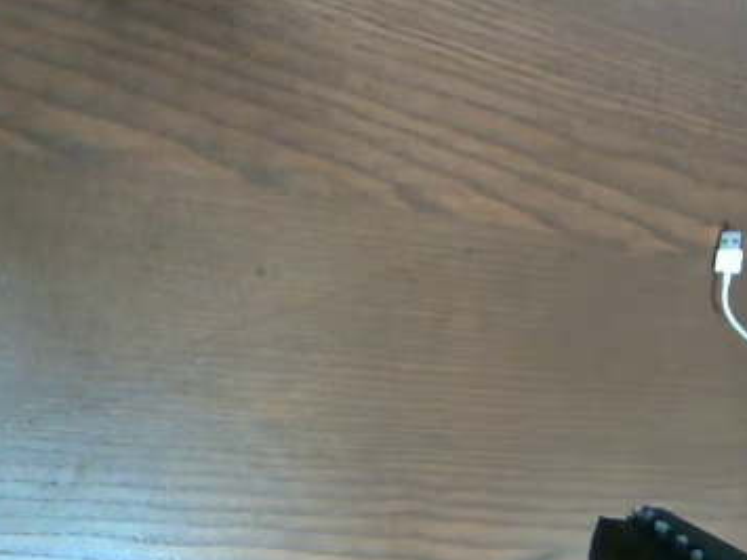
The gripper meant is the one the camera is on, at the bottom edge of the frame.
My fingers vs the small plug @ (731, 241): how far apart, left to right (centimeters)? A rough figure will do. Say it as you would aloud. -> twenty-eight centimetres right
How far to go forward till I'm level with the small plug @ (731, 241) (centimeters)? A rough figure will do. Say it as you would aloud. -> thirty-four centimetres
